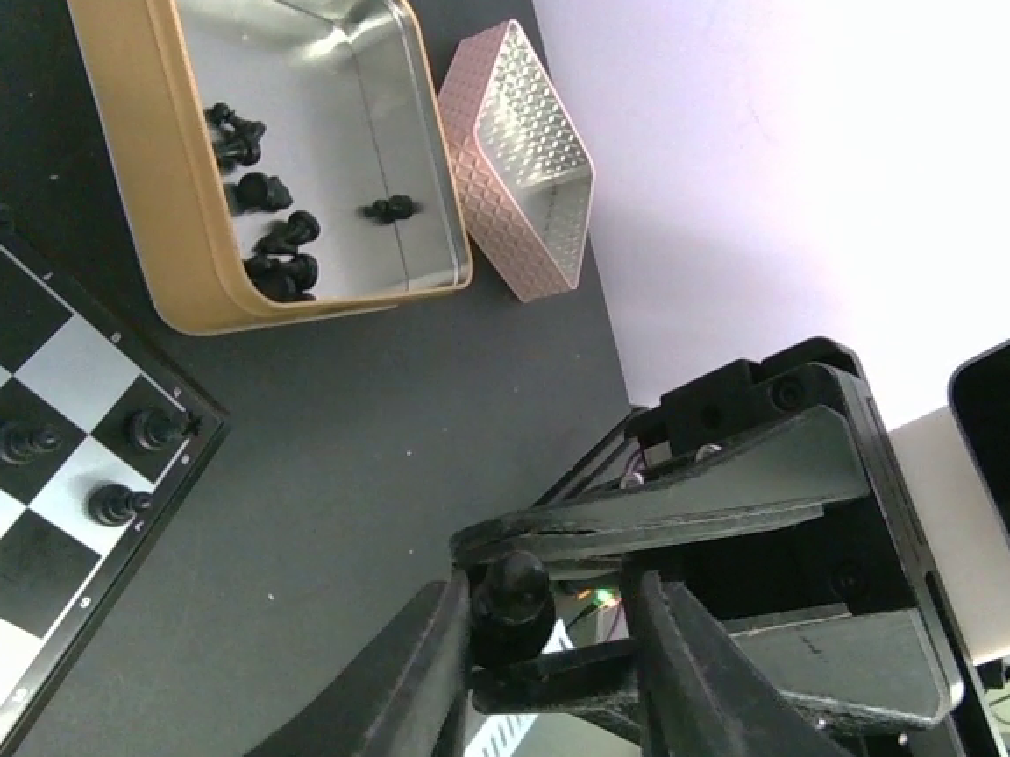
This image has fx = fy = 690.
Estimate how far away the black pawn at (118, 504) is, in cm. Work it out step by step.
Physical span ≈ 1.5 cm
Endpoints: (112, 527), (124, 487)
Span in the image = √((124 − 112)² + (527 − 487)²) = 42 px
Distance from the camera = focal length × physical span / span in the image = 690 × 1.5 / 42 = 24.6 cm
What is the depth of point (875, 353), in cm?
74.4
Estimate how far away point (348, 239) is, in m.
0.412
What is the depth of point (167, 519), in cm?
27.2
